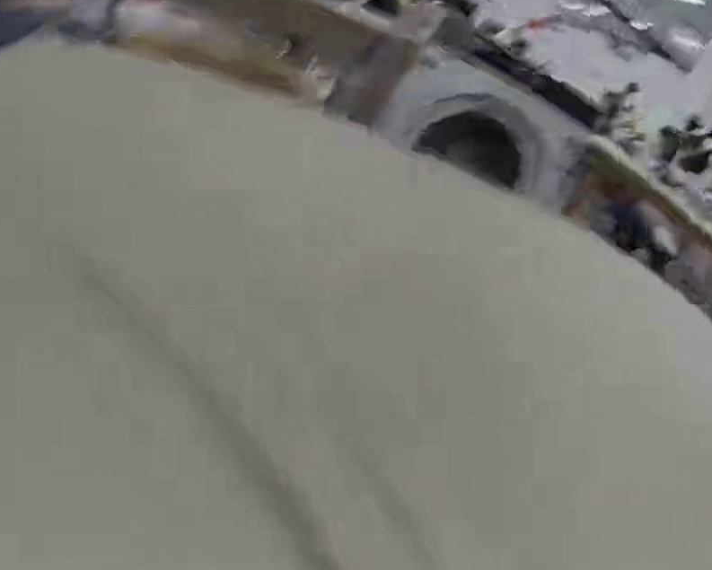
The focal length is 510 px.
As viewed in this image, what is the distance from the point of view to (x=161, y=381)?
10.65 inches

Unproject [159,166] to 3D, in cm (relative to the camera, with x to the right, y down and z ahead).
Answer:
(-19.0, -12.6, 48.6)

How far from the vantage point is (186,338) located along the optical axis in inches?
12.06

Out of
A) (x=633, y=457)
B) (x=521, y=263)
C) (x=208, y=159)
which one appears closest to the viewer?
(x=633, y=457)

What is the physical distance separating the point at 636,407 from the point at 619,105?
264.95 inches

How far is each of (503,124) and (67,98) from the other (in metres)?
1.198

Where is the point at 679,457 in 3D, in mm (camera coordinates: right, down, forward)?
(382, 174, 500)

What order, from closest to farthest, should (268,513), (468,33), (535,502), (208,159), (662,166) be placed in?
(268,513)
(535,502)
(208,159)
(468,33)
(662,166)

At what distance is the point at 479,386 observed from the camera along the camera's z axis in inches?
16.22

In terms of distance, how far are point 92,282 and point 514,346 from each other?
0.389 metres

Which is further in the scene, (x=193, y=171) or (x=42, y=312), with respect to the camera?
(x=193, y=171)

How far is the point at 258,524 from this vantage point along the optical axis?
225 mm

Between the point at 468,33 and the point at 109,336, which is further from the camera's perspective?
the point at 468,33

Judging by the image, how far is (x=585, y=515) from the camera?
1.122 ft

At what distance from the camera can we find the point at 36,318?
0.267 meters

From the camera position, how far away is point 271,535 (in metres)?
0.223

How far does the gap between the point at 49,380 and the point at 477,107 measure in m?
1.391

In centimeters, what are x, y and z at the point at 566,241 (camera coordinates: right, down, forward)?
(41.7, -10.1, 98.1)

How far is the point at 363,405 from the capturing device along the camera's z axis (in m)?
0.329

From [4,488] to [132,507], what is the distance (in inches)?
2.44

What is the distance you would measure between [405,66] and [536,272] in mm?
852

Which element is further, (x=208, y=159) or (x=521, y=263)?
(x=521, y=263)

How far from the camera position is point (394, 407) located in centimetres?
34.0
